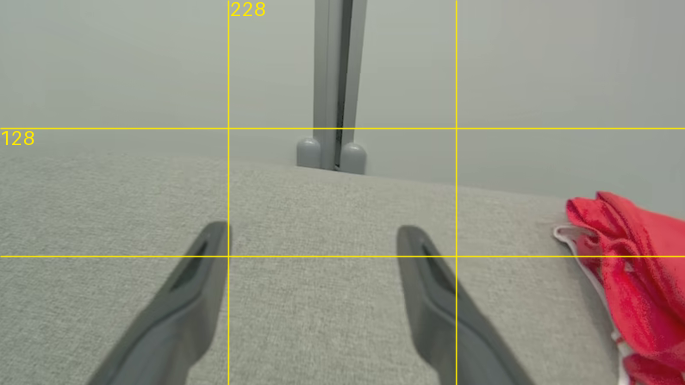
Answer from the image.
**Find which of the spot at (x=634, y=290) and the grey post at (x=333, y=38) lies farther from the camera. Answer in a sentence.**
Of the spot at (x=634, y=290) and the grey post at (x=333, y=38), the camera is farther from the grey post at (x=333, y=38).

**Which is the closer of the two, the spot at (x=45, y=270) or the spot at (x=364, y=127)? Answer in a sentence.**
For the spot at (x=45, y=270) versus the spot at (x=364, y=127), closer to the camera is the spot at (x=45, y=270).

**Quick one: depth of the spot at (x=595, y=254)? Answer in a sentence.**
The spot at (x=595, y=254) lies at roughly 0.256 metres from the camera.

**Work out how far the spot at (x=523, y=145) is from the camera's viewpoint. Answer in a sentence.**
The camera is separated from the spot at (x=523, y=145) by 0.608 metres.

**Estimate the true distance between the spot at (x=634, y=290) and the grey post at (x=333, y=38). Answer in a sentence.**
The real-world distance between the spot at (x=634, y=290) and the grey post at (x=333, y=38) is approximately 0.464 metres.

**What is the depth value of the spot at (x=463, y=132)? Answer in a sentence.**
Measured from the camera, the spot at (x=463, y=132) is 0.613 metres away.

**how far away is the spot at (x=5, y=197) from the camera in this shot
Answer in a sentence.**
The z-distance from the camera to the spot at (x=5, y=197) is 0.296 metres.

